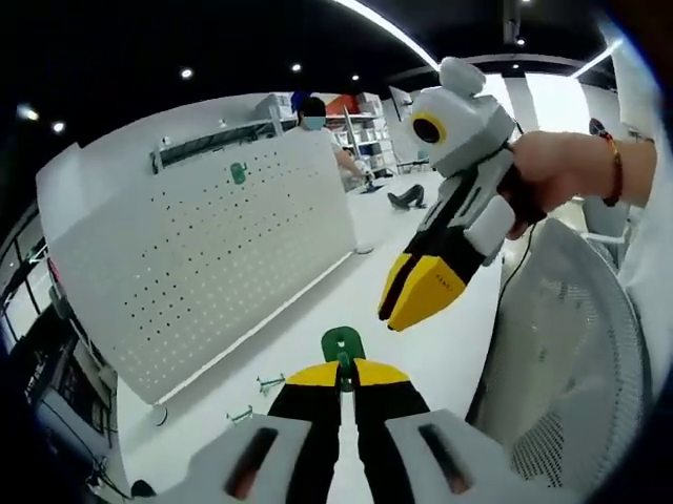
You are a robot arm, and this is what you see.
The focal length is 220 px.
Operator: What distance is the spot at pixel [434, 132] from the camera at? Give it in cm.
Robot: approximately 12.8 centimetres
Operator: Can you tell me which is farther away, the spot at pixel [477, 383] or the spot at pixel [268, 312]?
Robot: the spot at pixel [268, 312]
Operator: Which is farther from the spot the photo was taken from, the spot at pixel [365, 146] or the spot at pixel [264, 95]?
Robot: the spot at pixel [365, 146]
Operator: I want to know how far the spot at pixel [246, 280] is from the camera. Give it in cm.
Robot: approximately 42.7 centimetres
